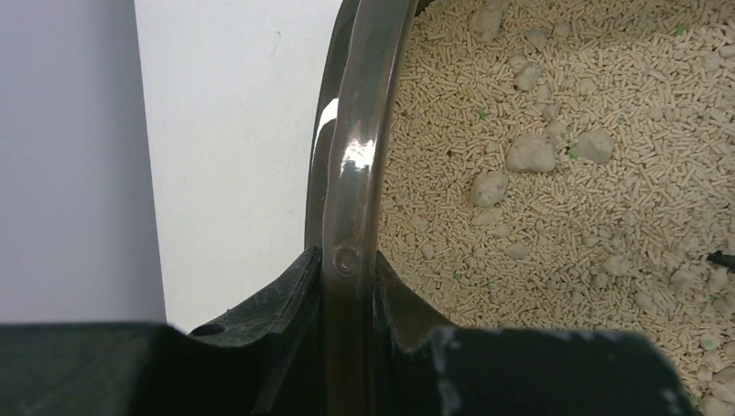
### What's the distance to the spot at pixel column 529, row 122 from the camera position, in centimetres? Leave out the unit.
22.1

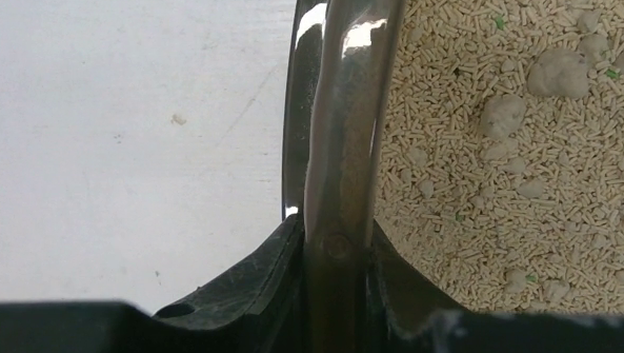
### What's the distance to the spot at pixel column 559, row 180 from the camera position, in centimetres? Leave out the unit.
17.7

